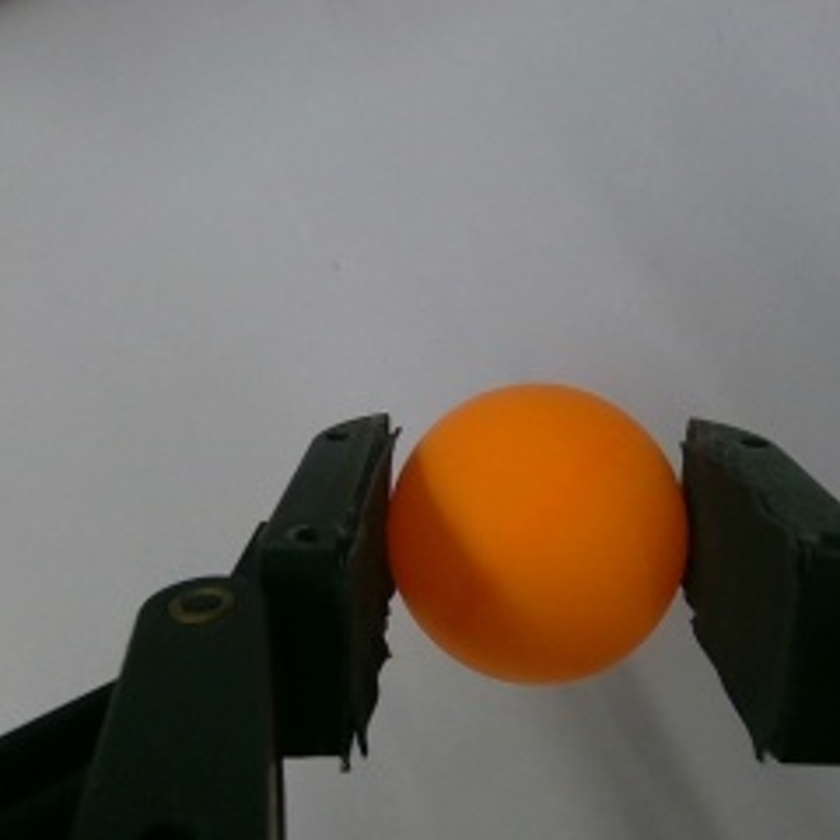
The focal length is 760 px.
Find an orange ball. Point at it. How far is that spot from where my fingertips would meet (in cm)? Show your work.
Where the fingertips would meet: at (521, 464), depth ≈ 11.2 cm
Orange ball: at (537, 502), depth ≈ 8.2 cm
Ahead = object depth - fingertip depth = 8.2 - 11.2 = -3.0 cm
Right of the fingertips ≈ -0.1 cm
Down from the fingertips ≈ 0.2 cm
Total distance = sqrt(ahead^2 + right^2 + down^2) = sqrt((-3.0)^2 + (-0.1)^2 + 0.2^2) = 3.0 cm
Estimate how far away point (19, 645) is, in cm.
16.8
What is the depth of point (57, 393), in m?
0.189
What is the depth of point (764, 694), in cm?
7.6
